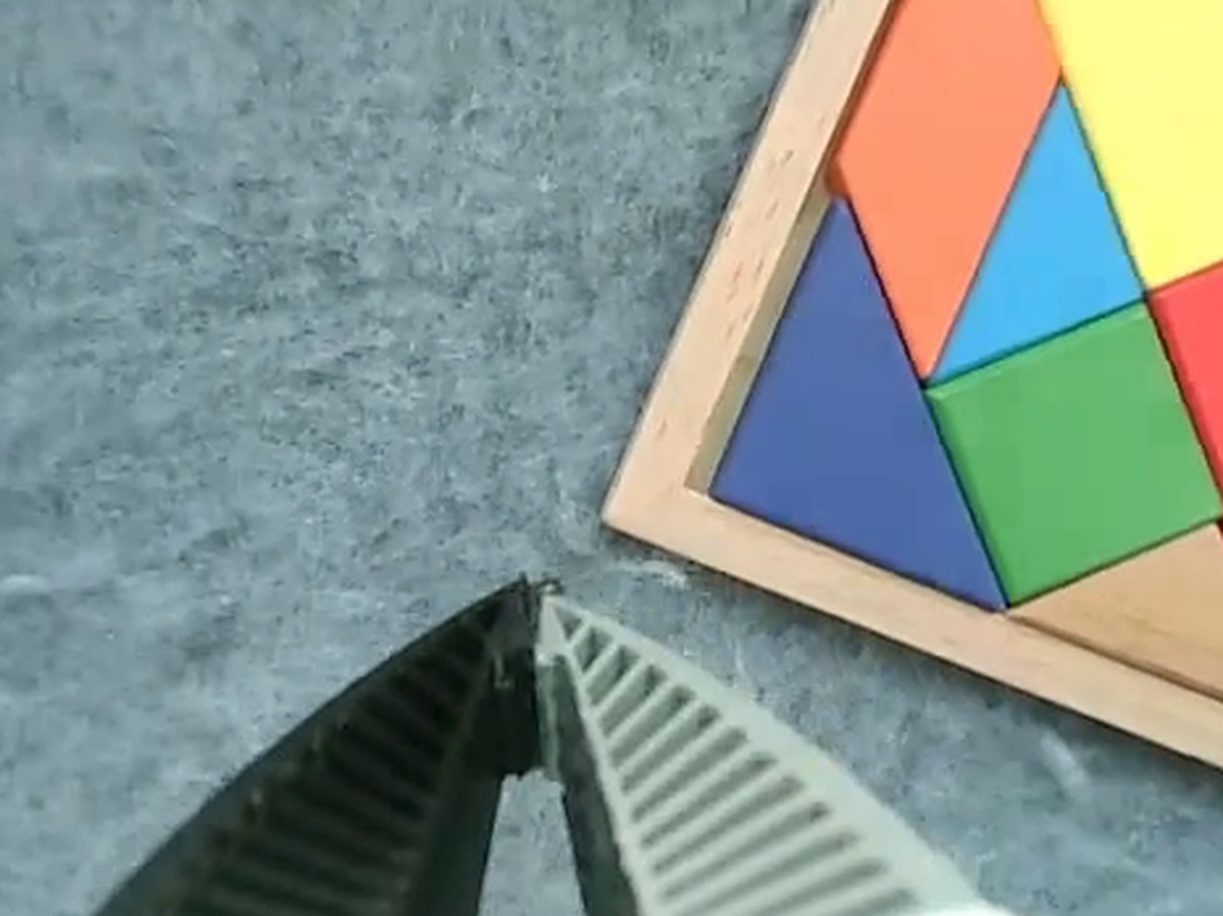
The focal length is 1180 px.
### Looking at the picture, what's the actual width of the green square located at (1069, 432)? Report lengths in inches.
1.3 inches

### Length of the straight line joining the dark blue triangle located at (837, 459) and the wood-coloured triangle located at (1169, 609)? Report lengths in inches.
2.2 inches

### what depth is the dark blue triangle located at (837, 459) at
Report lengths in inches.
7.0 inches

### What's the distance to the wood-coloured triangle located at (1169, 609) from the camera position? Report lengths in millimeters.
179 millimeters

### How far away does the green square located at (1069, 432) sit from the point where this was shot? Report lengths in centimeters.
17.6 centimeters

